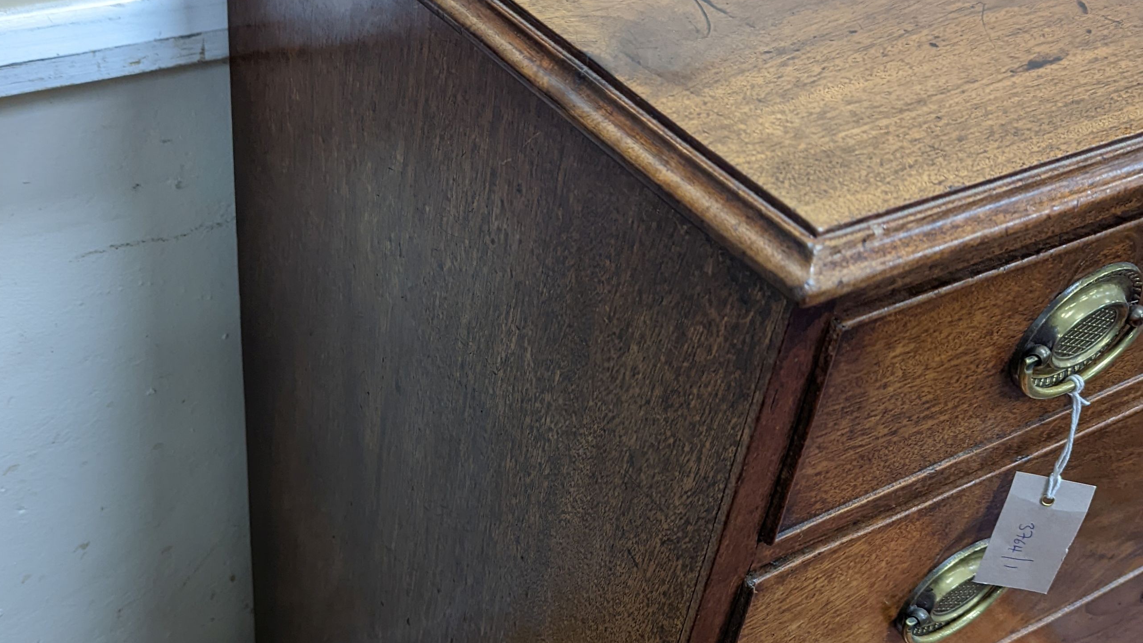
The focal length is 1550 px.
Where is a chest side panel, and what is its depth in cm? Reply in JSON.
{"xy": [467, 473], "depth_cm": 79.6}
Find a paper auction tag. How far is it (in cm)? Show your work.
Position in the image: (1033, 534)
Edges: (999, 584), (1070, 481)
Span in pixels = sqrt((1070 - 999)**2 + (584 - 481)**2) = 125 px
Physical span ~ 6.1 cm
Depth = focal length * physical span / span in pixels = 1550 * 6.1 / 125 = 75.6 cm
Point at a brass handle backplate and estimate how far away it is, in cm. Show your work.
Position in the image: (1079, 331)
Edges: (1021, 388), (1142, 272)
Span in pixels = sqrt((1142 - 1021)**2 + (388 - 272)**2) = 168 px
Physical span ~ 7.3 cm
Depth = focal length * physical span / span in pixels = 1550 * 7.3 / 168 = 67.4 cm
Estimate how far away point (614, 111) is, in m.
0.60
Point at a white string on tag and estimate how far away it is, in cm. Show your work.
Position in the image: (1067, 441)
Edges: (1049, 504), (1081, 377)
Span in pixels = sqrt((1081 - 1049)**2 + (504 - 377)**2) = 131 px
Physical span ~ 6.1 cm
Depth = focal length * physical span / span in pixels = 1550 * 6.1 / 131 = 72.2 cm
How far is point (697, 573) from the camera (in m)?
0.65
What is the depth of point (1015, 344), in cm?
66.4
